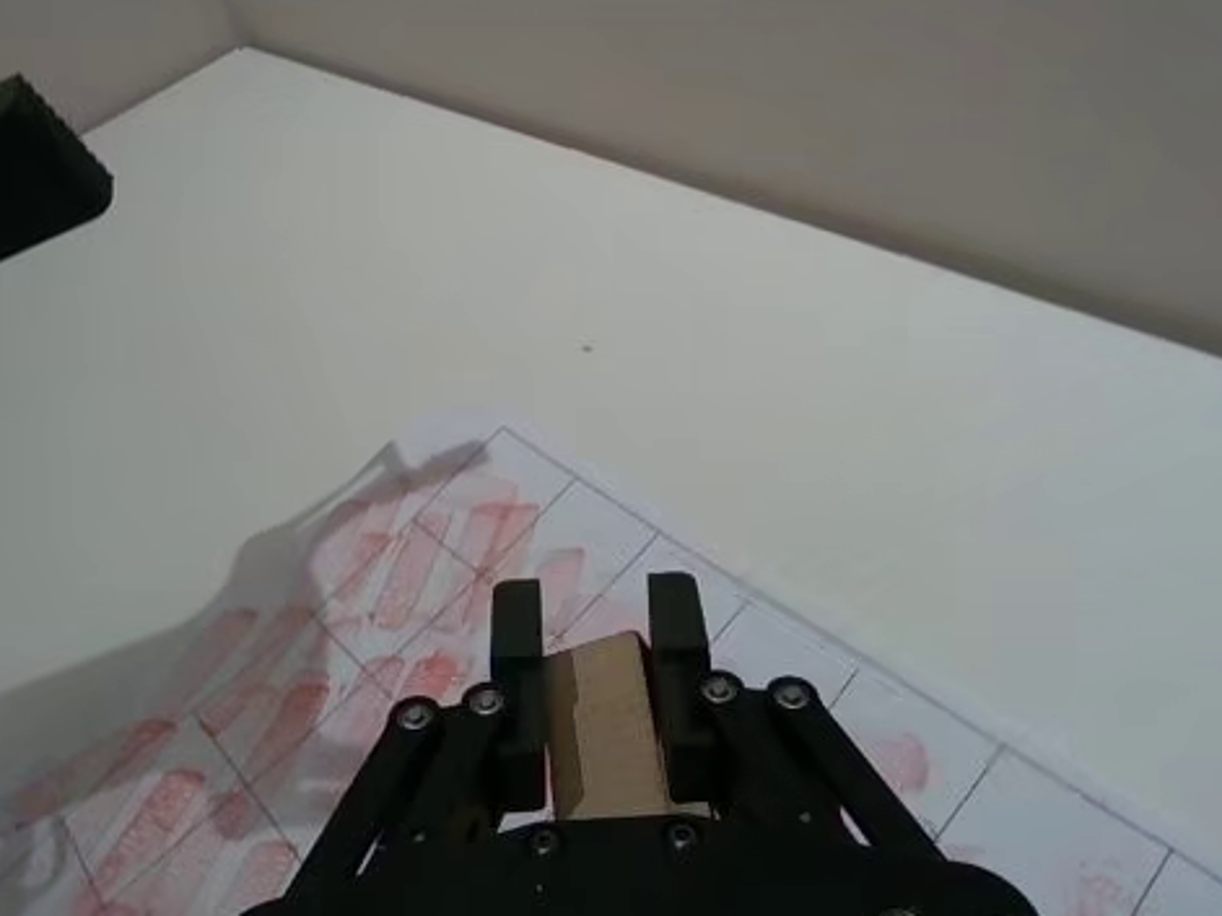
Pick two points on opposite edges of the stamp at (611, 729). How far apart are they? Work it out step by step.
Real size ≈ 1.5 cm
Opposite edges: (550, 742), (655, 721)
Size in pixels = sqrt((655 - 550)^2 + (742 - 721)^2) = 107 px
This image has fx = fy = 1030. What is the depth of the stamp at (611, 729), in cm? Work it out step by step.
Distance = focal length * real size / size in pixels = 1030 * 1.5 / 107 = 14.4 cm
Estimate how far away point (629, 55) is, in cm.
37.4
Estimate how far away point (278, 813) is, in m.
0.246
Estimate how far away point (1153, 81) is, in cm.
23.4
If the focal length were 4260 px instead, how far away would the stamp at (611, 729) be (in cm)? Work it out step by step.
Distance = focal length * real size / size in pixels = 4260 * 1.5 / 107 = 59.7 cm
